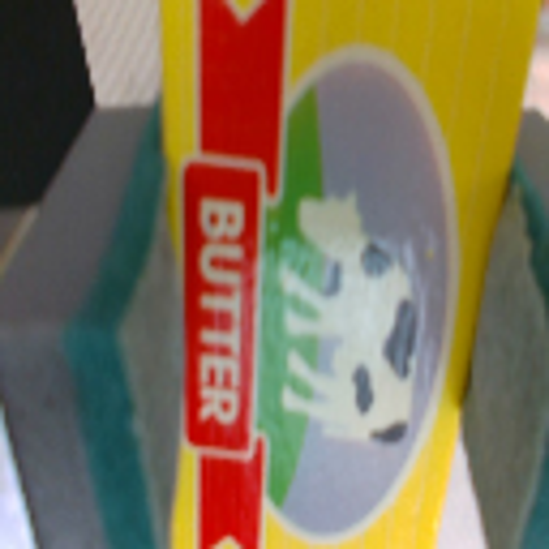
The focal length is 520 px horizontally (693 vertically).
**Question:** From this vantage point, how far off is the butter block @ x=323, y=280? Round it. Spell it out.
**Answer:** seven centimetres

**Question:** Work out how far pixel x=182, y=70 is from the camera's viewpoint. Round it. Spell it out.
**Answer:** six centimetres

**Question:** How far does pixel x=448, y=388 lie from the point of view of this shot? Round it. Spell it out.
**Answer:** eight centimetres

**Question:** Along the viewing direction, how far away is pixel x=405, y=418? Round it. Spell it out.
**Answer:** eight centimetres

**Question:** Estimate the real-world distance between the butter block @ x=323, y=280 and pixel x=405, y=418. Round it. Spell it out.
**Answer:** two centimetres

